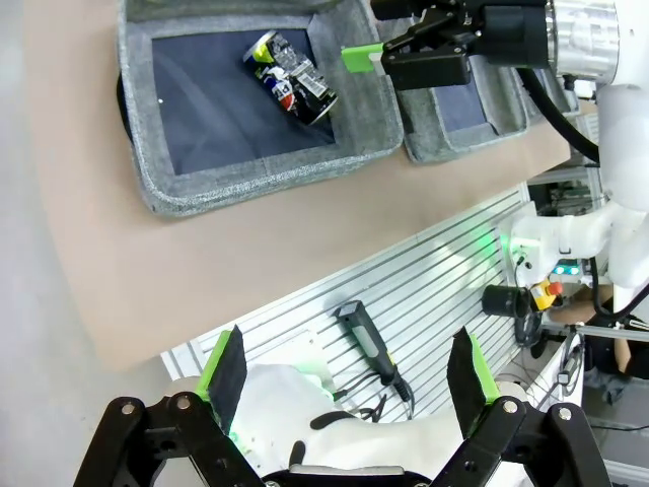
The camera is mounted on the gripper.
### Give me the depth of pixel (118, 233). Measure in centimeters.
~33.3 centimeters

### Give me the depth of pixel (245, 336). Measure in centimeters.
~55.4 centimeters

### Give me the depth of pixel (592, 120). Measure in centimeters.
~121.0 centimeters

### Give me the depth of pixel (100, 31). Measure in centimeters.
~31.2 centimeters

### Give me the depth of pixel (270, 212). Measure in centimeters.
~44.3 centimeters

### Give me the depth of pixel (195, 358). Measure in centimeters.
~50.9 centimeters

